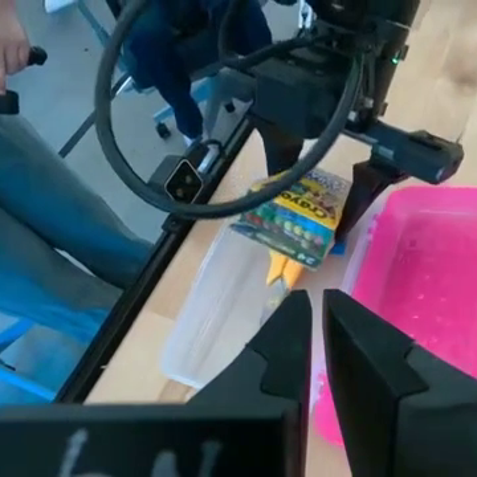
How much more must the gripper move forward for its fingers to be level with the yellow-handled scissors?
255 mm.

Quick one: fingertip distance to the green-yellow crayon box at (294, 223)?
197 mm.

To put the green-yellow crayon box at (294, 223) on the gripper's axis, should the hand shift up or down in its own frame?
Down.

